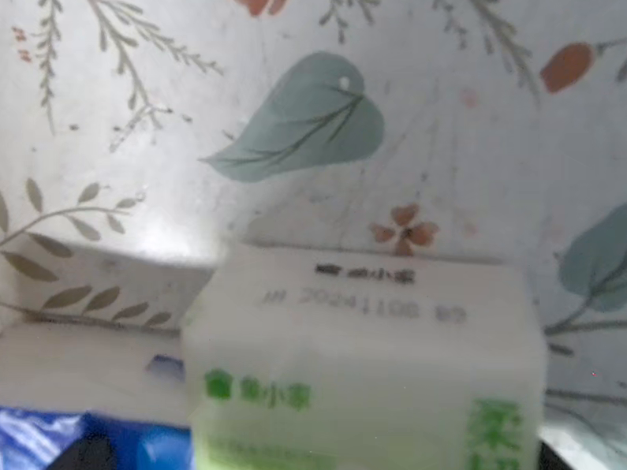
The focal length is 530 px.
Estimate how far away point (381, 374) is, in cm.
7.5
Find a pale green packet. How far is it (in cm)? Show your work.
Pixel: (419, 421)
Opposite edges: (195, 447), (537, 447)
Size in the image = 537 - 195 = 342 px
True size ~ 5.1 cm
Distance = focal length * true size / size in the image = 530 * 5.1 / 342 = 7.9 cm
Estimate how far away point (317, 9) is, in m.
0.092
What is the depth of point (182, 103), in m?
0.100
